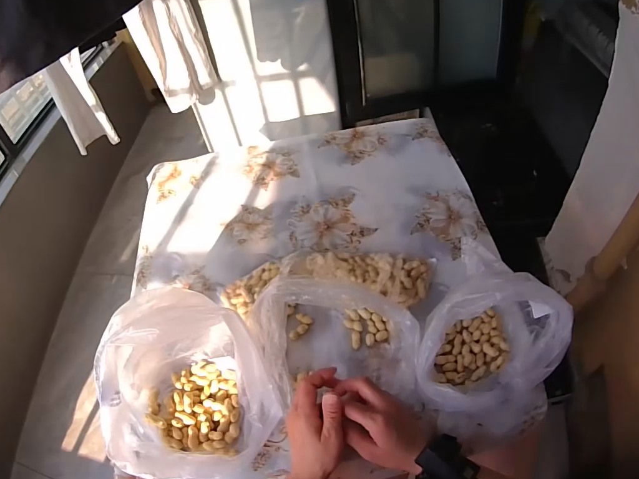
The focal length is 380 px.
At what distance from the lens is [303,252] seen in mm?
593

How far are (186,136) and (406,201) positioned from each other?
1.429 meters

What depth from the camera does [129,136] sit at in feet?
5.658

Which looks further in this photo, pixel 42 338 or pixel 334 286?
pixel 42 338

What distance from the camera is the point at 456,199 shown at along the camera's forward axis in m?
0.643

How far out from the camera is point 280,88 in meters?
1.215

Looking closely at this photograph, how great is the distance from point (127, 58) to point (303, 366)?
186.6 centimetres

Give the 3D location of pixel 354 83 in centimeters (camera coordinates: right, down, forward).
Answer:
(14.0, -55.5, 129.4)

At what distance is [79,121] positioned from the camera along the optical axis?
90.2cm

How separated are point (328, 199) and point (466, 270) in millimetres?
272

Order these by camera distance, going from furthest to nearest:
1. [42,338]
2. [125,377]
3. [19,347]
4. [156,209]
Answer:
[42,338] → [19,347] → [156,209] → [125,377]

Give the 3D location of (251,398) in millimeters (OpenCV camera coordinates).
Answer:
(-75, 191, 426)

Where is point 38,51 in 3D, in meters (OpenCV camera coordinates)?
(-0.276, -0.189, 0.272)

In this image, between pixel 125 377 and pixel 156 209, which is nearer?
pixel 125 377

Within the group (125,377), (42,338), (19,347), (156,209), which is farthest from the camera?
(42,338)

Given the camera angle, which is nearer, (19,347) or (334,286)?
(334,286)

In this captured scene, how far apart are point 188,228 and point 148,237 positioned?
0.084 m

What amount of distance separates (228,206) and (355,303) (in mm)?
343

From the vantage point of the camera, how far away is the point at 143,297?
415 mm

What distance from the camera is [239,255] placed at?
2.011 ft

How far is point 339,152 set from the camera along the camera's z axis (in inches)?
29.04

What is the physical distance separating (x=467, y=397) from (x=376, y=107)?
1.210 meters

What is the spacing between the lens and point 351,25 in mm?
1109
